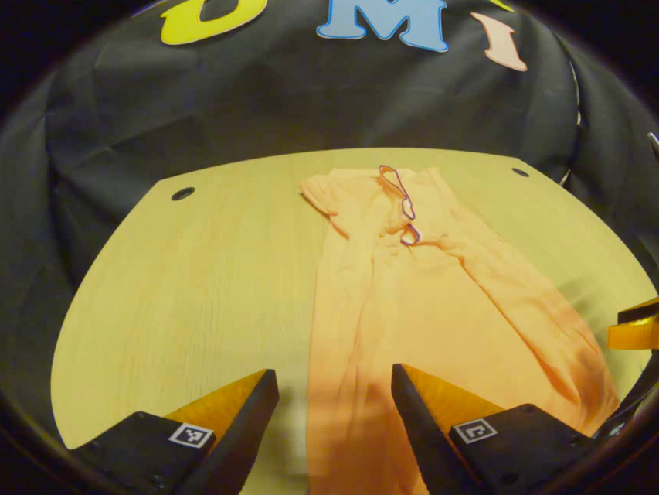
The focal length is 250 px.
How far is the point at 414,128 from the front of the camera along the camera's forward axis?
1.899 ft

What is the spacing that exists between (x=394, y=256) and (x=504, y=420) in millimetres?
234

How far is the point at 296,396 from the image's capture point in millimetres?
163

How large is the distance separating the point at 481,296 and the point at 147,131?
2.658 feet

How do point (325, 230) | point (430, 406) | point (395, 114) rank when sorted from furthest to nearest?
point (395, 114) > point (325, 230) > point (430, 406)

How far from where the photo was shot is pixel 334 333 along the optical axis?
0.207 metres

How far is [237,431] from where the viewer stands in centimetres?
6.7

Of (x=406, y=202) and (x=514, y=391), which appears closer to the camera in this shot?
(x=514, y=391)

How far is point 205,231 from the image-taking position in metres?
0.346

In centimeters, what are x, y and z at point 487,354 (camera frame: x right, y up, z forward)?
(14.8, -11.0, 17.4)

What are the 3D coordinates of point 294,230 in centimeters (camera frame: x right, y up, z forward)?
(-4.7, 2.6, 33.4)

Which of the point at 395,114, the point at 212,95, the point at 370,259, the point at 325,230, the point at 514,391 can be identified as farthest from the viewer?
the point at 395,114

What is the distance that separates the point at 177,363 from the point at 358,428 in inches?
7.05

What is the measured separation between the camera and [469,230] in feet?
1.019

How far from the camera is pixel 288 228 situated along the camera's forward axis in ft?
1.109

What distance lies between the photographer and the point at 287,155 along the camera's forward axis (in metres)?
0.593

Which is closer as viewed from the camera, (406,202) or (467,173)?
(406,202)

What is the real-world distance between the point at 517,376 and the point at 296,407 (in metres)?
0.203

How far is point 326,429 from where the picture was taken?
5.39 inches

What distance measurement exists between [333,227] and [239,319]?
179 mm

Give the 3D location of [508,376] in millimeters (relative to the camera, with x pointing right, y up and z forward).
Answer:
(166, -130, 152)

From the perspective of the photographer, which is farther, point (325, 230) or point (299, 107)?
point (299, 107)

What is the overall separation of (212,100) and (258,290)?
0.542 metres
